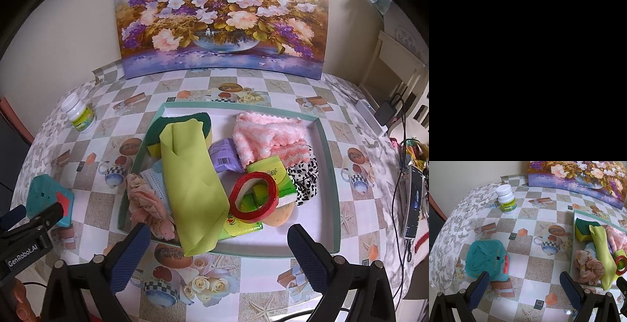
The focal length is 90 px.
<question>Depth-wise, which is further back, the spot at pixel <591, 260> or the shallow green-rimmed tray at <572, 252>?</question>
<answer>The shallow green-rimmed tray at <572, 252> is further.</answer>
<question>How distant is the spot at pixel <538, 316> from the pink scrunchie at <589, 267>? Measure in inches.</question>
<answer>~6.4 inches</answer>
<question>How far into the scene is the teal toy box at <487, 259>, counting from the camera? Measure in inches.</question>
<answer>Its depth is about 5.9 inches.</answer>
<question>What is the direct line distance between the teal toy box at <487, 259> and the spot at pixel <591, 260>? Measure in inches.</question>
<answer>Somewhere around 8.2 inches.</answer>
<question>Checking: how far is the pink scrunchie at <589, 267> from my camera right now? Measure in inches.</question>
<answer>I'd say 6.1 inches.</answer>
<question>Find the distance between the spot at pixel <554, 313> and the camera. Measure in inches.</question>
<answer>Approximately 6.3 inches.</answer>
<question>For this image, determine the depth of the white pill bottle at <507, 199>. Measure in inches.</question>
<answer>That's 10.5 inches.</answer>
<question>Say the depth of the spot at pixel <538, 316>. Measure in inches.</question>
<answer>The depth is 6.3 inches.</answer>
